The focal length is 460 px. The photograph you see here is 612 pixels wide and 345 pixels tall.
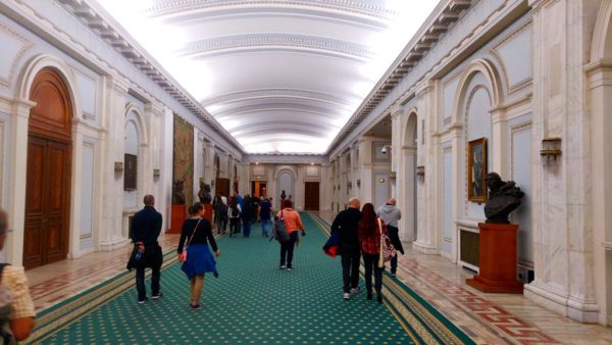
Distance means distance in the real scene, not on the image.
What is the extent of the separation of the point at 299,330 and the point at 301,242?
27.6 ft

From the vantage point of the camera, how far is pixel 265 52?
47.0 feet

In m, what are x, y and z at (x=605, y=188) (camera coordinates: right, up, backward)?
(3.16, -0.17, -4.80)

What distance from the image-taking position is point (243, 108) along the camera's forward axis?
900 inches

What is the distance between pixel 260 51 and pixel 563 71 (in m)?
10.3

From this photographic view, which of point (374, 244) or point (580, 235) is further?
point (374, 244)

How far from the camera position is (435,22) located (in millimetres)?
8797

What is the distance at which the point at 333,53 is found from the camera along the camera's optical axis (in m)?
13.9

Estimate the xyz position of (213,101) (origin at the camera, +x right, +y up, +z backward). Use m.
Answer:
(-3.99, 3.06, -19.67)

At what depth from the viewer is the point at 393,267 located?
7691mm

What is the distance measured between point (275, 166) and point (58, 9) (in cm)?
3039

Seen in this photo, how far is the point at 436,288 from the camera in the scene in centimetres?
665

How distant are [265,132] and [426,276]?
2493 cm

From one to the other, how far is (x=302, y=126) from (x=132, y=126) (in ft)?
56.5

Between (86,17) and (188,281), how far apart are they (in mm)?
5478

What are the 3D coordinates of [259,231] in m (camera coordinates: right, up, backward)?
(-1.71, -2.17, -16.83)

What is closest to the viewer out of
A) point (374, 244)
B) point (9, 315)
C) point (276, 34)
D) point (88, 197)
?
point (9, 315)

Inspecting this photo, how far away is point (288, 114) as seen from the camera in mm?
25141

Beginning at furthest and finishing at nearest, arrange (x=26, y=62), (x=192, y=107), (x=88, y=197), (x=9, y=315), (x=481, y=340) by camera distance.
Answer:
(x=192, y=107) → (x=88, y=197) → (x=26, y=62) → (x=481, y=340) → (x=9, y=315)

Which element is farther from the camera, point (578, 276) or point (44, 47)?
point (44, 47)

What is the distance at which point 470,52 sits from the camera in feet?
27.1

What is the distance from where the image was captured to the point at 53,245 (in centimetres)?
851

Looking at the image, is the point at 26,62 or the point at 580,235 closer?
the point at 580,235
